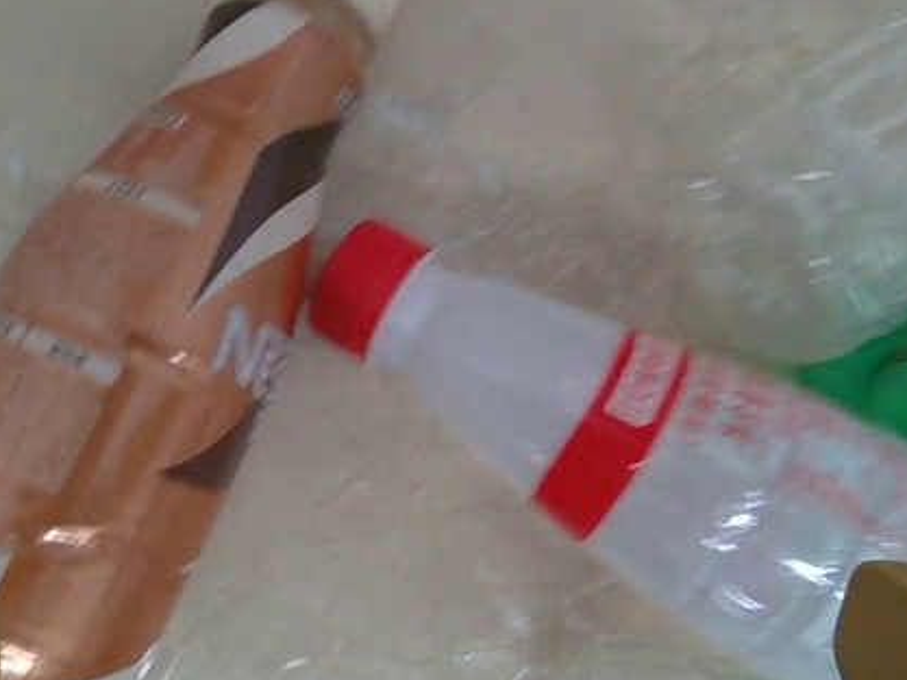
[INFO] the brown-orange bottle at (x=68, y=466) forward separation from the fingertips along the tool axis: 4.2 cm
[INFO] TCP to the red cap along tool axis: 9.6 cm
[INFO] lateral gap from the gripper to the red cap: Left by 0.7 cm
